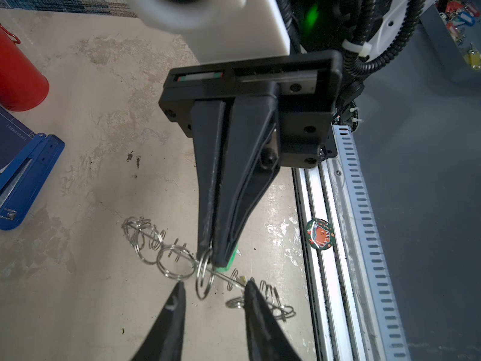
Depth reading at the green tag at <321, 238>?
13.6 inches

How much is the width of the green tag at <321, 238>?
2.0 inches

